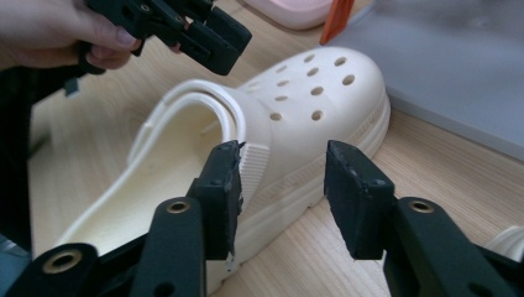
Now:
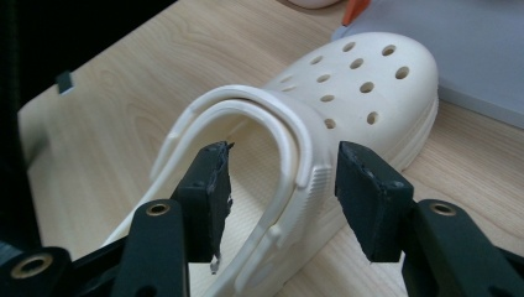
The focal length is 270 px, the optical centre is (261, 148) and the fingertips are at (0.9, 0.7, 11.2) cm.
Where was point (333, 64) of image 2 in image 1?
[293, 72]
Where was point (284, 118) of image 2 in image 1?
[230, 108]
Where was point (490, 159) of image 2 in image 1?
[435, 163]
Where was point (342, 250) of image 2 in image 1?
[296, 239]
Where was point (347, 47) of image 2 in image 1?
[308, 58]
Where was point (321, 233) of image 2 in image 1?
[272, 221]
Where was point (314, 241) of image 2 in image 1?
[268, 227]
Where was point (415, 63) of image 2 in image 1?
[361, 73]
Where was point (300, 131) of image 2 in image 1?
[239, 118]
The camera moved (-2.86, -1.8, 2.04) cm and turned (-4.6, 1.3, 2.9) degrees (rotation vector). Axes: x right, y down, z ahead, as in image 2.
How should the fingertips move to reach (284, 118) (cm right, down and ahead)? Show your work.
In image 1: (230, 108)
Lens distortion: small
Corrected for the turn = (230, 108) rotated by (4.6, -1.3, -2.9) degrees = (221, 87)
Parallax in x = 221 - 284 = -63 px
Pixels from centre = 221 - 261 = -40 px
Depth = (focal length * move right - pixels from centre * move ahead) / parallax = (270 * (-2.86) - (-40) * 2.04) / (-63) = (-772.2 - (-81.6)) / (-63) = -690.6 / (-63) = 11.0 cm
Right of the camera = (x - centre x) * depth / focal length = (284 - 261) * 11.0 / 270 = 0.9 cm
Down from the camera = (y - centre y) * depth / focal length = (118 - 148) * 11.0 / 270 = -1.2 cm
Offset = (right, down, depth) - fingertips = (0.9, -1.2, 11.0) - (0.9, 0.7, 11.2) = (0.0, -1.9, -0.2) cm
Is that point where the fingertips would close? no
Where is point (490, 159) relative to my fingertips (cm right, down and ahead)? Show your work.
In image 1: (435, 163)
Lens distortion: small
Corrected for the turn = (435, 163) rotated by (4.6, -1.3, -2.9) degrees = (426, 133)
Parallax in x = 426 - 490 = -64 px
Pixels from centre = 426 - 261 = 165 px
Depth = (focal length * move right - pixels from centre * move ahead) / parallax = (270 * (-2.86) - 165 * 2.04) / (-64) = (-772.2 - 336.6) / (-64) = -1108.8 / (-64) = 17.3 cm
Right of the camera = (x - centre x) * depth / focal length = (490 - 261) * 17.3 / 270 = 14.7 cm
Down from the camera = (y - centre y) * depth / focal length = (159 - 148) * 17.3 / 270 = 0.7 cm
Offset = (right, down, depth) - fingertips = (14.7, 0.7, 17.3) - (0.9, 0.7, 11.2) = (13.8, 0.0, 6.1) cm
Is that point where the fingertips would close? no
